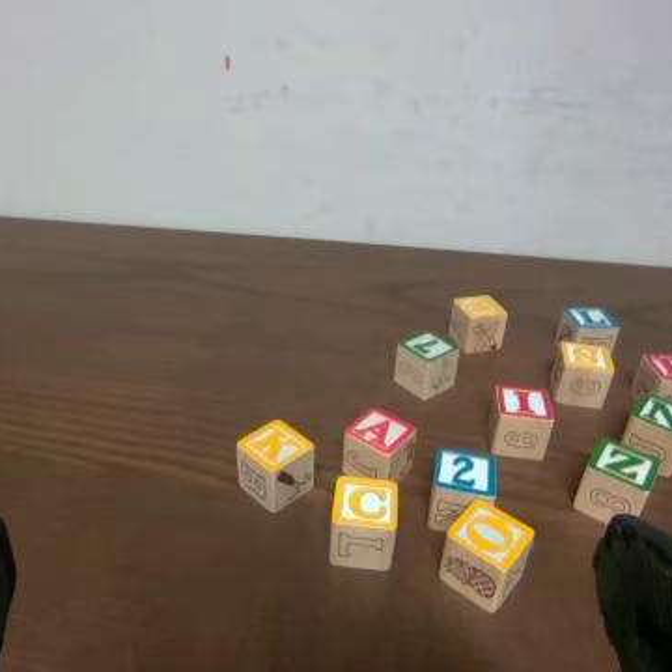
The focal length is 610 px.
[INFO] true width of the green-faced cube near (x=426, y=355): 3.9 cm
[INFO] the green-faced cube near (x=426, y=355) depth (from camera): 38.8 cm
